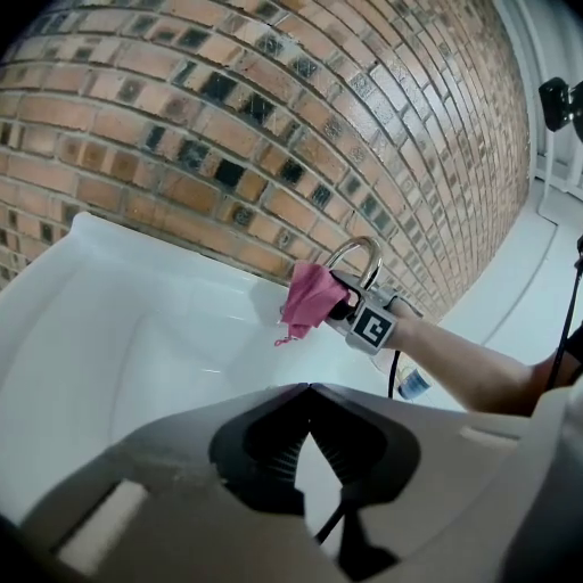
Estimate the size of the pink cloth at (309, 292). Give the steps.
Real size ≈ 13.2 cm
Edges: (281, 320), (330, 272)
Apparent size = √((330 - 281)² + (320 - 272)²) = 69 px
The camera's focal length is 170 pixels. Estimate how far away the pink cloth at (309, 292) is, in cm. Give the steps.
Depth = focal length · real size / apparent size = 170 · 13.2 / 69 = 32.5 cm
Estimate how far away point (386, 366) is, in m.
0.500
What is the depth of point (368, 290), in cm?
29.6
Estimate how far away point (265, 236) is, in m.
0.352
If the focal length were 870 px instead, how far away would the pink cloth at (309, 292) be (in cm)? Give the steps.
Depth = focal length · real size / apparent size = 870 · 13.2 / 69 = 166.4 cm
